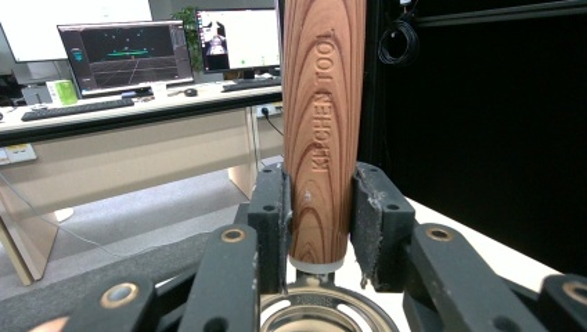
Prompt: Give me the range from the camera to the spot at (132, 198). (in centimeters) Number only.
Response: 218.8

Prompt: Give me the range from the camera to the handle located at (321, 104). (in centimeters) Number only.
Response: 9.1

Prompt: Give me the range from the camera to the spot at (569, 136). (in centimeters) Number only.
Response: 93.8

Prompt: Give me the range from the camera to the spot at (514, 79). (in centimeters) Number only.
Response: 103.5

